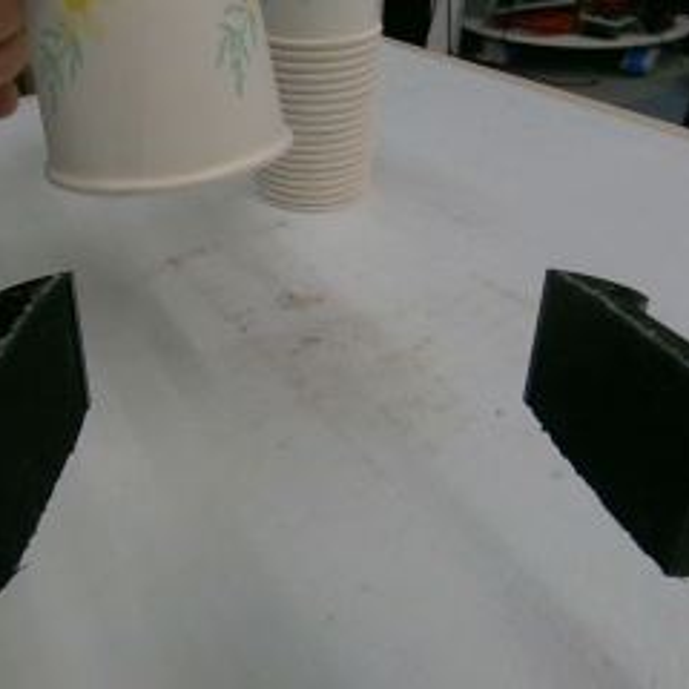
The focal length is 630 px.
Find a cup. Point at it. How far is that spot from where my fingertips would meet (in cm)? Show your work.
Where the fingertips would meet: pixel (306, 391), depth ≈ 11.2 cm
Cup: pixel (153, 76), depth ≈ 14.2 cm
Ahead = object depth - fingertip depth = 14.2 - 11.2 = 3.0 cm
Right of the fingertips ≈ -3.3 cm
Down from the fingertips ≈ -7.0 cm
Straight-line distance = √(ahead² + right² + down²) = √(3.0² + (-3.3)² + (-7.0)²) = 8.3 cm
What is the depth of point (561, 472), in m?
0.211
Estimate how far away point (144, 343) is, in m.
0.277
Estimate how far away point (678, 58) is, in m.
2.717
